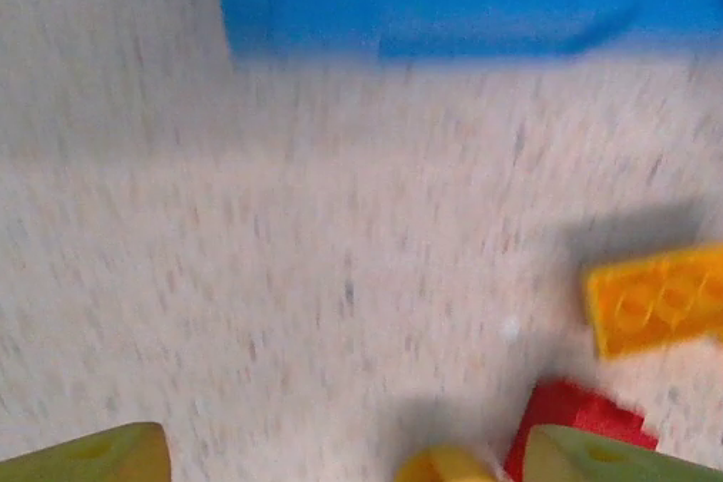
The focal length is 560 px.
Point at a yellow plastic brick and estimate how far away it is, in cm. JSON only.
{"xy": [683, 294], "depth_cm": 19.6}
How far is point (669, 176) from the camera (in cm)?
21.4
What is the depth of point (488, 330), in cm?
21.0
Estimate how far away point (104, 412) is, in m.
0.199
